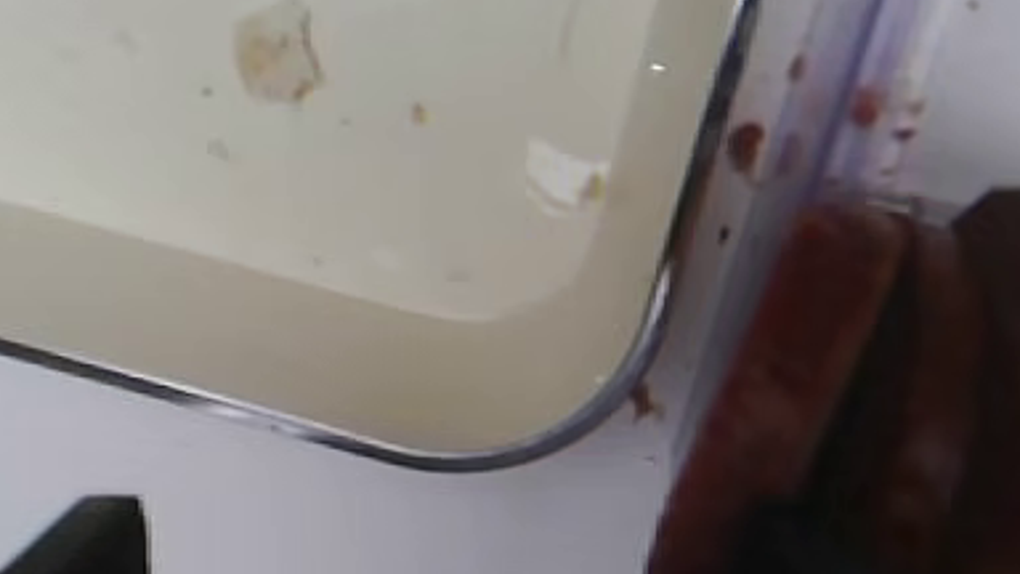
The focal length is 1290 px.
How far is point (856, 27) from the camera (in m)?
0.164
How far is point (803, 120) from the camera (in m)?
0.169
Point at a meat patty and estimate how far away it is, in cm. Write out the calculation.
Location: (768, 415)
Endpoints: (697, 437), (802, 480)
Apparent span = √((802 - 697)² + (480 - 437)²) = 113 px
True span ≈ 1.1 cm
Depth = focal length · true span / apparent span = 1290 · 1.1 / 113 = 12.6 cm
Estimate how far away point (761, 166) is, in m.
0.172
